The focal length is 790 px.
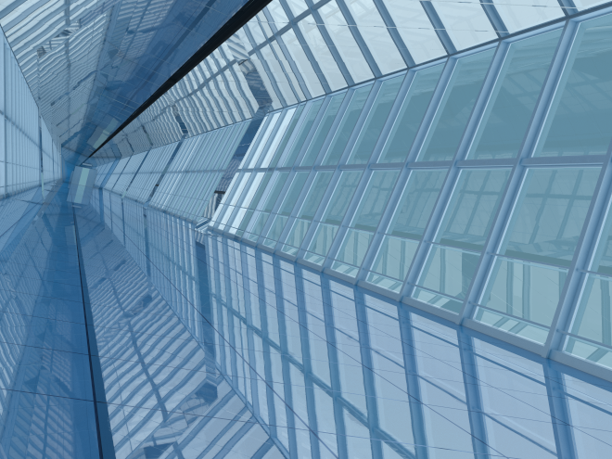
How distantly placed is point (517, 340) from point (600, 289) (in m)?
33.8

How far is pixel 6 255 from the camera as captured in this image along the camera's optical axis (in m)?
8.84

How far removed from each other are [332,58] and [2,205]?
8.49 m

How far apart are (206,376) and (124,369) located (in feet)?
1.60

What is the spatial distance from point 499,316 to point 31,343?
34.5 m

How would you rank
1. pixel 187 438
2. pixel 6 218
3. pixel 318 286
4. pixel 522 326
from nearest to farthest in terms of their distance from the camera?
1. pixel 187 438
2. pixel 318 286
3. pixel 6 218
4. pixel 522 326

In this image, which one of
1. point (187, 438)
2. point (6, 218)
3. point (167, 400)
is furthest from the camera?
point (6, 218)

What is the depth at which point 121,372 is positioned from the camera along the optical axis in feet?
15.0

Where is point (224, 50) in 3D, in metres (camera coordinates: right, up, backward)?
(-1.50, 3.17, -14.41)

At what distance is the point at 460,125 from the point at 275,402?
33.8 meters

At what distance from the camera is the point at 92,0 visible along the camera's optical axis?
13.8 metres

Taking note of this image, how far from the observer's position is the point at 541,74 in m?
40.8

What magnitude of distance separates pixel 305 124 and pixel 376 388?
36001 mm

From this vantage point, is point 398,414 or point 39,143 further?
point 39,143

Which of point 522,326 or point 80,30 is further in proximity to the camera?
point 522,326

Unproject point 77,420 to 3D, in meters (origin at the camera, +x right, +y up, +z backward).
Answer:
(-0.92, -0.72, -3.56)

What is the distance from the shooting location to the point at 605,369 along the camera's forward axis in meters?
8.49

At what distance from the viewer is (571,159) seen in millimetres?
10306

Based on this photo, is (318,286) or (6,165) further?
(6,165)

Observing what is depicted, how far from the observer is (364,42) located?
44.8ft

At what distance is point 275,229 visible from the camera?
37.5 metres

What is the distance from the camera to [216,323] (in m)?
7.01

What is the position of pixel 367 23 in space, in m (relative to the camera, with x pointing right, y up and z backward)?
(0.97, 3.03, -11.86)
